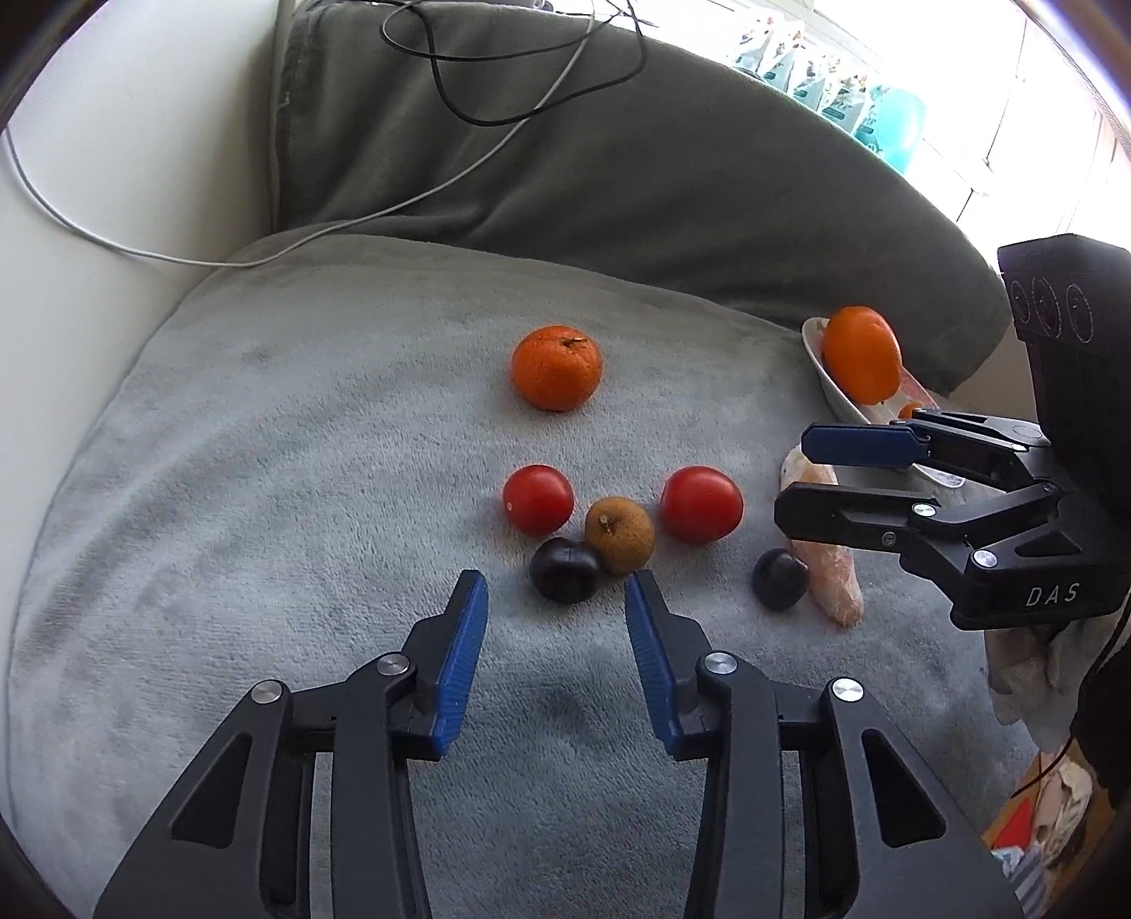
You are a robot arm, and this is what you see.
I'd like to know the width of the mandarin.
About 1.6 in
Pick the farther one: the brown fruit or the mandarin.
The mandarin
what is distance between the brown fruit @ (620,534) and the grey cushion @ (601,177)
About 10.6 in
